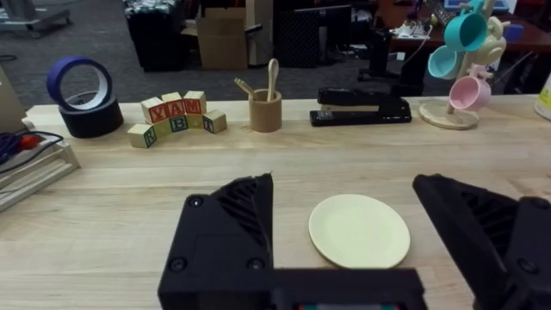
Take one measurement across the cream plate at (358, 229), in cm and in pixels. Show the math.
Actual size ≈ 11.4 cm
Edges: (309, 230), (408, 232)
Apparent size = √((408 − 309)² + (232 − 230)²) = 99 px
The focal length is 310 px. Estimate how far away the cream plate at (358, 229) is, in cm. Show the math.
Depth = focal length × actual size / apparent size = 310 × 11.4 / 99 = 35.7 cm
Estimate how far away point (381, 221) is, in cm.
37.9
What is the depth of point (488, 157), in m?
0.490
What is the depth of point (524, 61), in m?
2.271
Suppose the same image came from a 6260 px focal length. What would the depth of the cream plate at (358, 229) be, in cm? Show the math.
Depth = focal length × actual size / apparent size = 6260 × 11.4 / 99 = 720.8 cm
